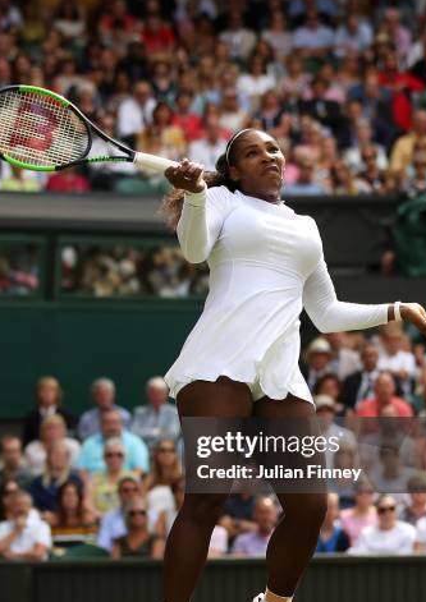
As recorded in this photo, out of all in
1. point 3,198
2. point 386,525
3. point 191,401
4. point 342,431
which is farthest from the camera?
point 3,198

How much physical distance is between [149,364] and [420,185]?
10.2ft

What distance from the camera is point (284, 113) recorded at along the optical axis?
1847 cm

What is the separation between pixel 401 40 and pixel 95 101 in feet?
12.9

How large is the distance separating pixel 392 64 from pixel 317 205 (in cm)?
283

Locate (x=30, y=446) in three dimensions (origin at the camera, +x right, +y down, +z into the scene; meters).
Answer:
(-1.48, 1.18, 15.04)

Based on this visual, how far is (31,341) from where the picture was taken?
58.6ft

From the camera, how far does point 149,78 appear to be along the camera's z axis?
756 inches

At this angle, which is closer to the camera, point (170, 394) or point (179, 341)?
point (170, 394)

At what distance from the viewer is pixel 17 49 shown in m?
19.4

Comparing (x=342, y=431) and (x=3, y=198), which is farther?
(x=3, y=198)

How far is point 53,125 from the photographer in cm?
734

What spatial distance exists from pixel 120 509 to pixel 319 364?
2998mm

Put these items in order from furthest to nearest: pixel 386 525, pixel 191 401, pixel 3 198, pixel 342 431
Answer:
pixel 3 198, pixel 386 525, pixel 342 431, pixel 191 401

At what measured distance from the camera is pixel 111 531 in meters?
13.6

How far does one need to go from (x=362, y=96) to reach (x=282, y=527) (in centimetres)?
1304

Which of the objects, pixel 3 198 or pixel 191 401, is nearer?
pixel 191 401

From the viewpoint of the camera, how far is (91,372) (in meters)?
17.8

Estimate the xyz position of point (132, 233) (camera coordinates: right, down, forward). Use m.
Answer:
(-0.76, -0.64, 17.58)

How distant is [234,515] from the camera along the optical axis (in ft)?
44.7

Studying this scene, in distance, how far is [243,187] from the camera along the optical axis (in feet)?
22.4

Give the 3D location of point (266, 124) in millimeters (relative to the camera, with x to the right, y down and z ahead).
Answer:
(526, -1728, 18270)

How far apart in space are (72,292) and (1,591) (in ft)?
17.1
